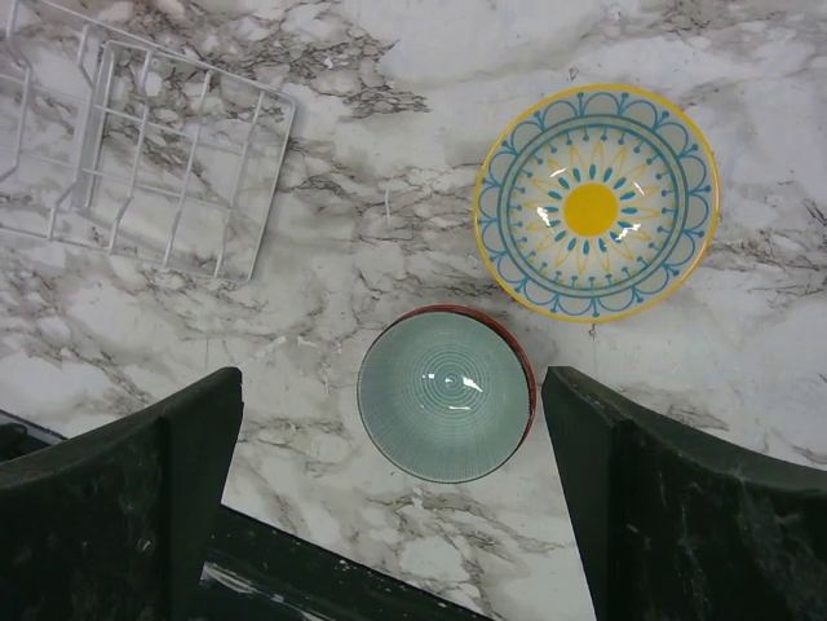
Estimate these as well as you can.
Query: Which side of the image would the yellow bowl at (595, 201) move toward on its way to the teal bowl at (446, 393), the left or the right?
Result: Left.
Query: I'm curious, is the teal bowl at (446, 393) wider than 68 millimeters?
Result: Yes.
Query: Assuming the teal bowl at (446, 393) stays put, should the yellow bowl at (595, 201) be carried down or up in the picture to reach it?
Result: Down.
